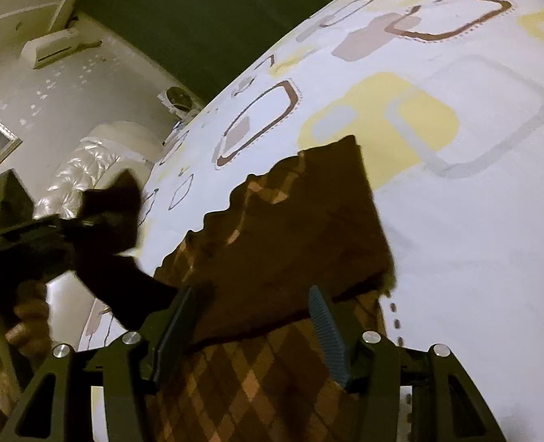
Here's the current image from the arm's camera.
Give me the depth of the spot at [166, 236].
About 53.5 centimetres
Give me the range from the camera to the spot at [429, 74].
About 20.7 centimetres
what is distance of the spot at [83, 297] to the camera
About 81.1 centimetres
